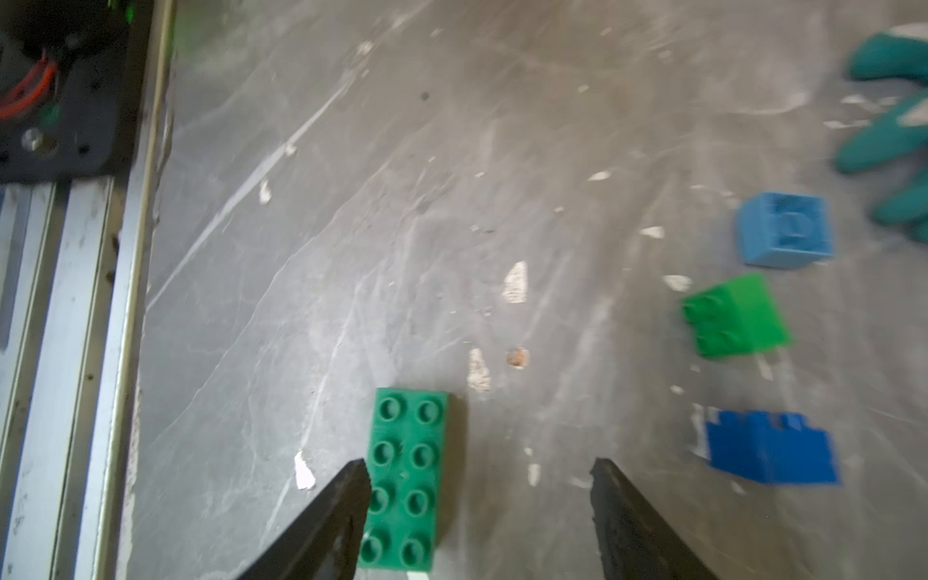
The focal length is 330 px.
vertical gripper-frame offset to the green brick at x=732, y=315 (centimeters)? Looks like 1.3 cm up.
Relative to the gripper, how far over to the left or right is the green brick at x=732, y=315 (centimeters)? Roughly 11.5 cm to the right for the green brick at x=732, y=315.
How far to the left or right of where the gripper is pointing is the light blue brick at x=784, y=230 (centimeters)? My estimate is 15.7 cm to the right.
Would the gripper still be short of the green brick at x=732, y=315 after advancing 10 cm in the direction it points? No.
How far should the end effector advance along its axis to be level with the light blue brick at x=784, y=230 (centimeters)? Approximately 10.1 cm.
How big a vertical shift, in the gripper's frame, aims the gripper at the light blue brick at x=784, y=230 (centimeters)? Approximately 4.0 cm up.
